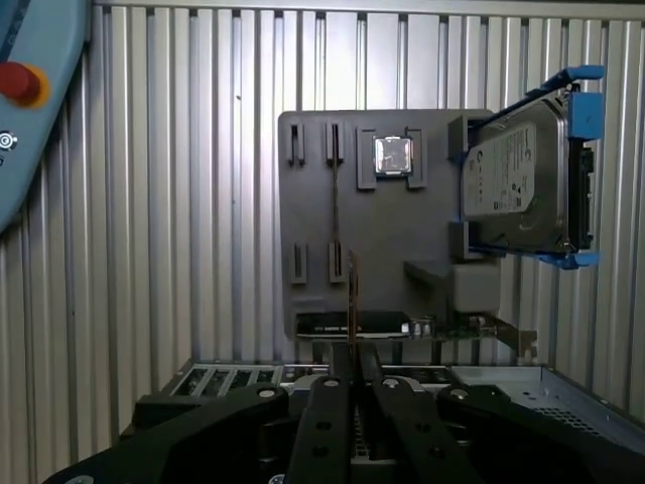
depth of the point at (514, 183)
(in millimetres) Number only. 280
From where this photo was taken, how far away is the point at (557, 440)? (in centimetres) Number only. 8.5
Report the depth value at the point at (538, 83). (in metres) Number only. 0.379
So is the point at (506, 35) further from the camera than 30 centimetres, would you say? Yes.
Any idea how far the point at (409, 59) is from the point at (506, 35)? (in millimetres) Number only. 98
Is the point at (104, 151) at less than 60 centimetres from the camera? Yes.
